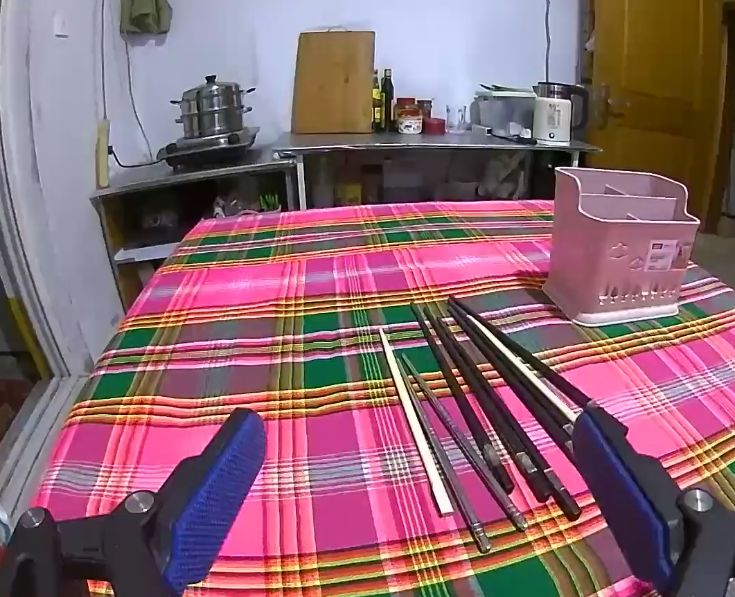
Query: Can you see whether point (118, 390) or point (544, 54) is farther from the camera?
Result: The more distant is point (544, 54).
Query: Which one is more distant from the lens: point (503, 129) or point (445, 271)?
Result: Point (503, 129) lies farther out.
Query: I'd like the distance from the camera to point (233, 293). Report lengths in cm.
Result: About 46.9 cm.
